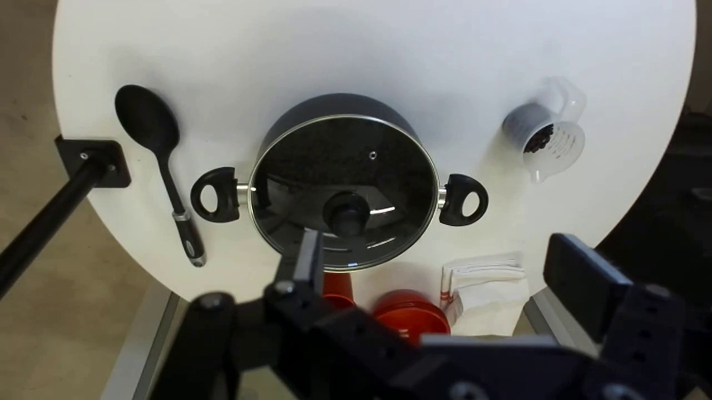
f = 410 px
Quick one: depth of the spot at [313, 193]? Reply in plain English. Answer: It's about 0.64 metres away.
What's the depth to the spot at [204, 75]? Reply in plain English. Answer: Its depth is about 0.53 metres.
The spot at [283, 39] — depth? Reply in plain English. Answer: Somewhere near 0.52 metres.
What's the z-distance of the spot at [476, 274] from the camera? Reply in plain English. Answer: Approximately 0.78 metres.
I'd like to know the distance between the spot at [204, 75] and the spot at [202, 50]. Reply in plain English. Answer: Best guess: 0.03 metres.
